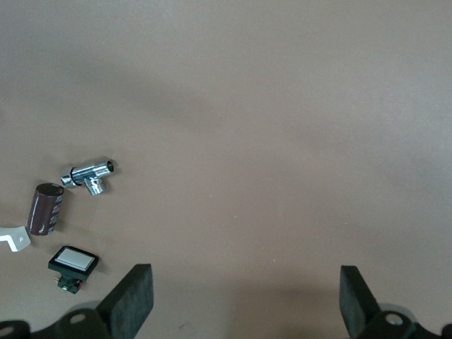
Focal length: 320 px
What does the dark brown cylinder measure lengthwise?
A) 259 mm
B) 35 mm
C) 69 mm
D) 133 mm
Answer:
C
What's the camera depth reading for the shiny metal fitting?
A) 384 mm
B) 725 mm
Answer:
A
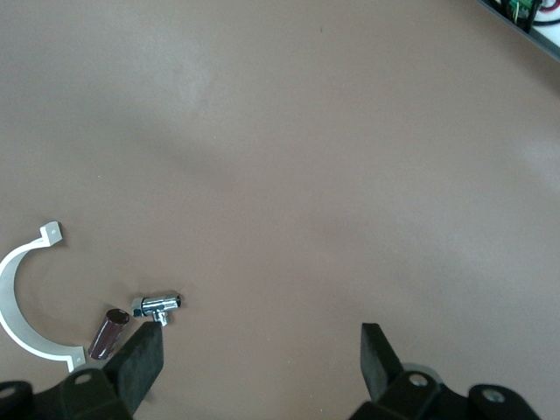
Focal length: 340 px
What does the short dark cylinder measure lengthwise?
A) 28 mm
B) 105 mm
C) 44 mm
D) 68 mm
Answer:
D
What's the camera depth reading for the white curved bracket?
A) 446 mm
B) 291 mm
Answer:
A
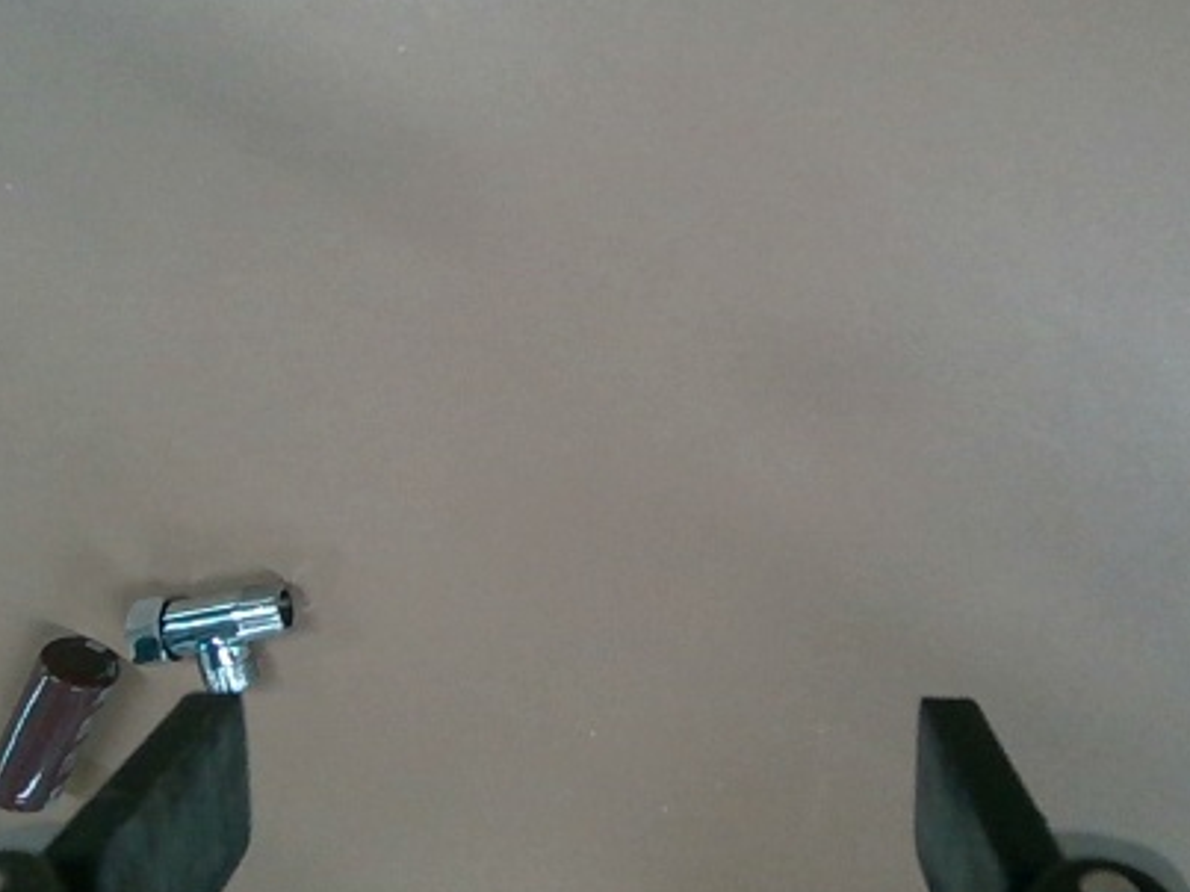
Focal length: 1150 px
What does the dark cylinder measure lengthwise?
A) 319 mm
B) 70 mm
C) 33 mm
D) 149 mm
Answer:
B
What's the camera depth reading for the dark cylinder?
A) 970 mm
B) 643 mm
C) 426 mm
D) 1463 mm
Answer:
C
